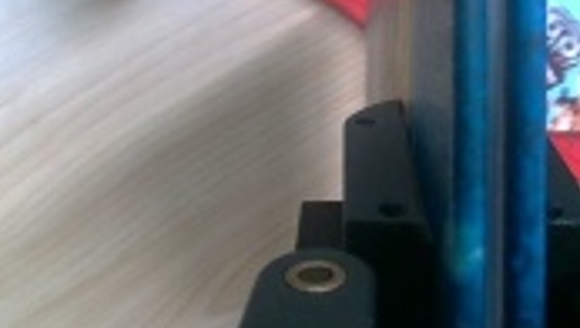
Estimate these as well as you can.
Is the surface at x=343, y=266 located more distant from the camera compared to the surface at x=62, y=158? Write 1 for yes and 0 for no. 0
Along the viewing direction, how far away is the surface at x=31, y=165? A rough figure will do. 34 cm
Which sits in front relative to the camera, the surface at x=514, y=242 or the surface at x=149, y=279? the surface at x=514, y=242
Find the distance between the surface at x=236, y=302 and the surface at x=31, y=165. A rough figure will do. 11 cm
